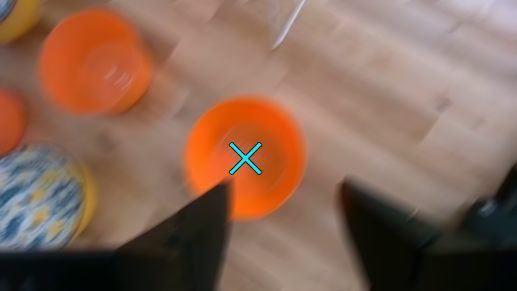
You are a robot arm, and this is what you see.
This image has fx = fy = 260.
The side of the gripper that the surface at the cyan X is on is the left.
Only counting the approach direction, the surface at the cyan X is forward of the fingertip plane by 18.2 cm.
